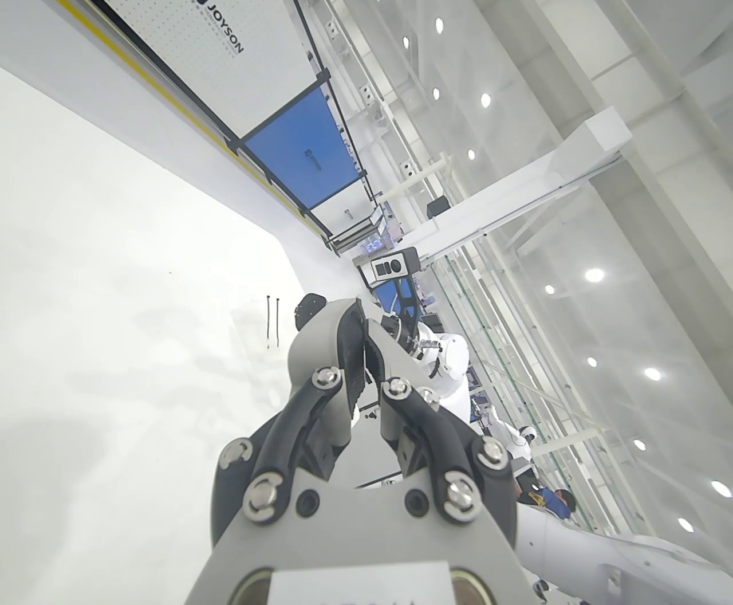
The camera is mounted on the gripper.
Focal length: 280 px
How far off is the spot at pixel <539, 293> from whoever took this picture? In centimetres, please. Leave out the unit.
437.4
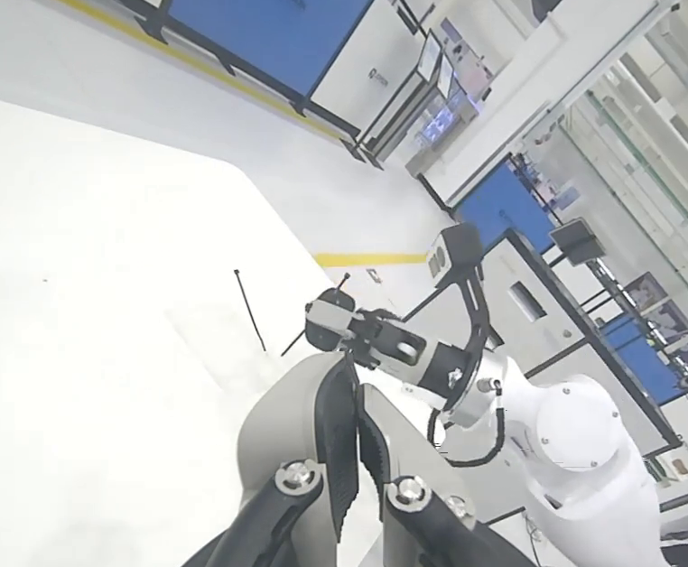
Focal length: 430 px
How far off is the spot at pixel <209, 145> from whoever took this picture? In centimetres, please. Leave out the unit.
210.1
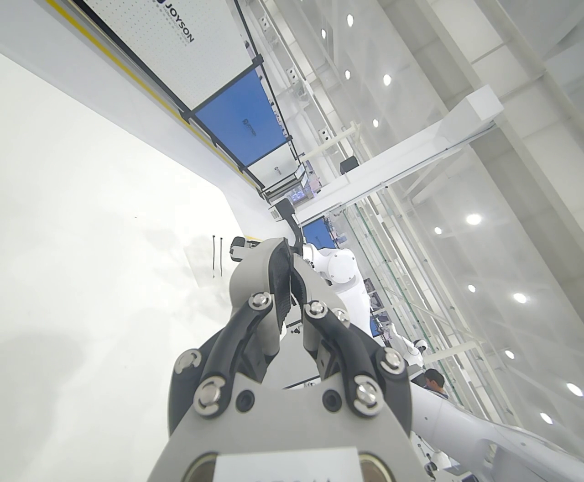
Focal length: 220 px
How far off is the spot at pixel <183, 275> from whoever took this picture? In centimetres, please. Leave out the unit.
39.3
